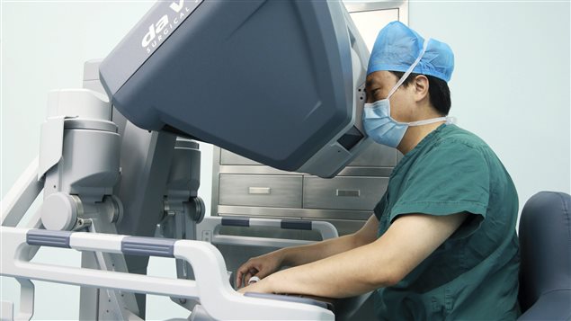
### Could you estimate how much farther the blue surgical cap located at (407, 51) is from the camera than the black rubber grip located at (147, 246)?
0.30 m.

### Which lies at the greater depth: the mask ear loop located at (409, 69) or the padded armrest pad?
The mask ear loop.

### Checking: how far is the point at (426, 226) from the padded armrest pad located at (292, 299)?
0.38 m.

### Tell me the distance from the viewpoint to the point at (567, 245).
2.14 m.

